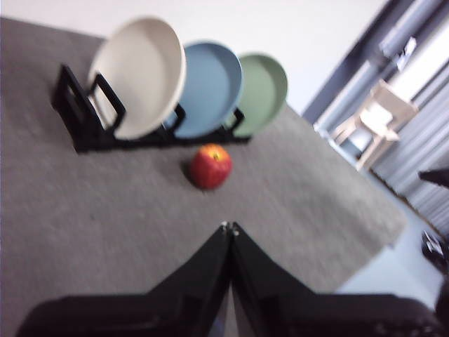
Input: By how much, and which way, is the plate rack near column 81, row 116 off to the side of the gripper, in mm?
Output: 225 millimetres left, approximately.
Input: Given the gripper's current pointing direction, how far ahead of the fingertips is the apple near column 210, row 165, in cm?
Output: Estimated 36.5 centimetres.
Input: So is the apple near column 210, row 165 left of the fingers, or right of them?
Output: Left, as far as I can tell.
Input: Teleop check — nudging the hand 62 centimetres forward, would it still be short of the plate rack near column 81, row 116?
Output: no
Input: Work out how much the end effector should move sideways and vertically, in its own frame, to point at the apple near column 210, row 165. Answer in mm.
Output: Go 30 millimetres left and 101 millimetres down.
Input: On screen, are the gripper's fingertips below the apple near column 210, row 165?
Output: Yes.
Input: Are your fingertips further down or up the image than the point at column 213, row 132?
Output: In the image, the fingertips appear further down.
